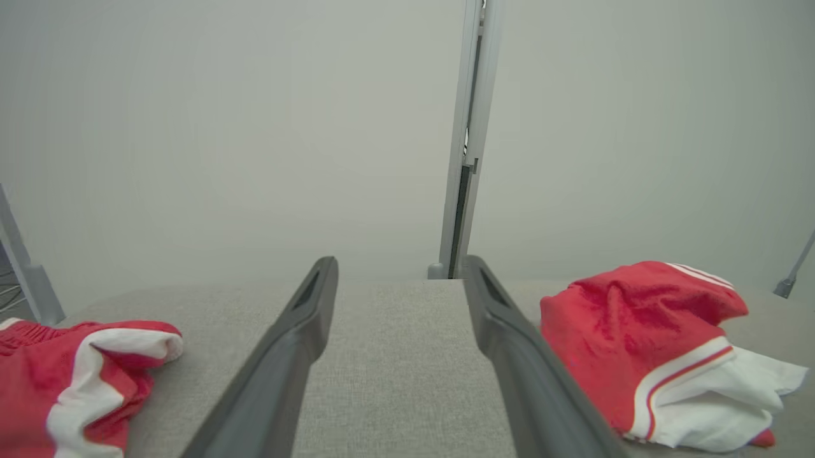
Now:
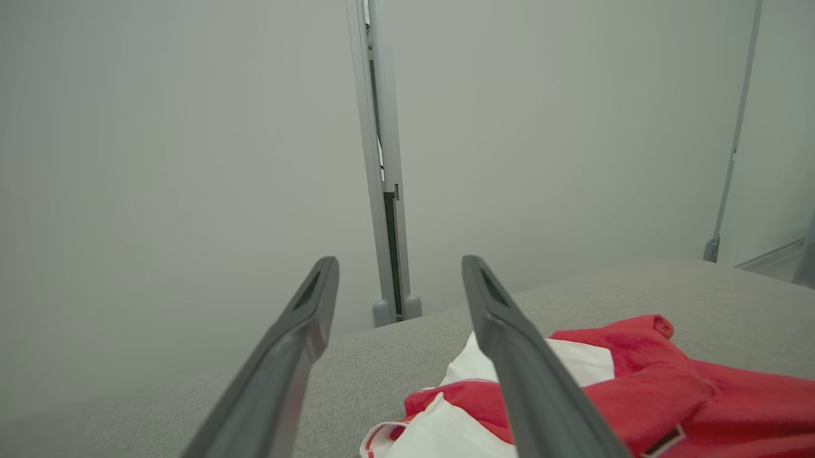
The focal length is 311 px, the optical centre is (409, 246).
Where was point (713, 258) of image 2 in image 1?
[784, 295]
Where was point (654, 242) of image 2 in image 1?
[722, 267]
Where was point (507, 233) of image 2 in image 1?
[570, 226]
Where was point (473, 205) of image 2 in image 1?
[544, 192]
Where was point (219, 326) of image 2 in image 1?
[299, 252]
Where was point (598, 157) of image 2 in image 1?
[685, 169]
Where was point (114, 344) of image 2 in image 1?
[215, 248]
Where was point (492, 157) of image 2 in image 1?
[574, 149]
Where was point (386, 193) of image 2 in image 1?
[464, 167]
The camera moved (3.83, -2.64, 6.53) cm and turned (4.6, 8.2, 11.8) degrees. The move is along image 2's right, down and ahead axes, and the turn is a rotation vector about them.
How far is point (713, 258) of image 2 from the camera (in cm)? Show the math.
Same point in image 1: (784, 295)
Lens distortion: too large to triangulate
Depth by eye ≈ 89.7 cm
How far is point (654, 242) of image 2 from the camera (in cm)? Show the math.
Same point in image 1: (722, 267)
Lens distortion: too large to triangulate
Depth by eye ≈ 88.7 cm
